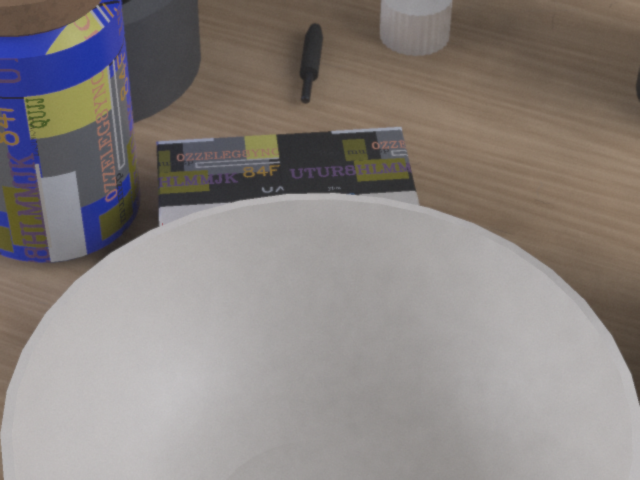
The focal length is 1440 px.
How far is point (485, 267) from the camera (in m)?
0.453
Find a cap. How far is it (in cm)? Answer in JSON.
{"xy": [415, 25], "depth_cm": 61.1}
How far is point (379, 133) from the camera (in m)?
0.538
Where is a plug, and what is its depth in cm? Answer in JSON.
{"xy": [310, 60], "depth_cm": 60.5}
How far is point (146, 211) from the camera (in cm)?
54.8
